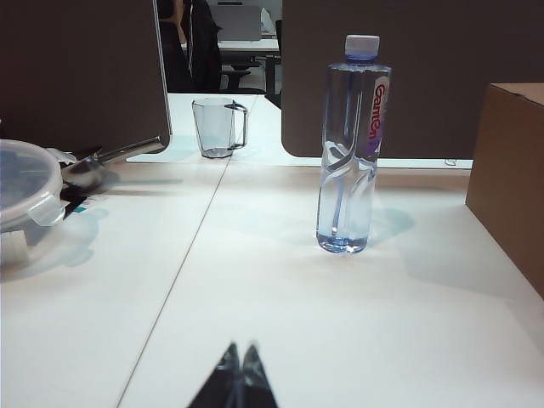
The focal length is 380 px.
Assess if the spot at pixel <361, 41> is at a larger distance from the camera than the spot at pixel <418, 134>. No.
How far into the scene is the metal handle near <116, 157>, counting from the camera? 59.7 centimeters.
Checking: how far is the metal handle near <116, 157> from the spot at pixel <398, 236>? 43.2 centimeters.
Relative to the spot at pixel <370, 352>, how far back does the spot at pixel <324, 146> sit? 10.0 centimeters.
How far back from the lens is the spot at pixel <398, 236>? 49.1 centimeters.
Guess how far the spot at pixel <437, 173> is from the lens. 69.1 centimeters.
